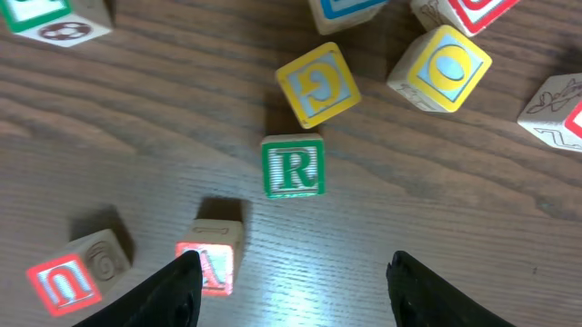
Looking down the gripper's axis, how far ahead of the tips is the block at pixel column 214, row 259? That'd be 4.3cm.
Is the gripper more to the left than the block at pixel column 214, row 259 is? Nope.
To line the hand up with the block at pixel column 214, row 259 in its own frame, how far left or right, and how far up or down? Move 4.0cm left and 3.8cm down.
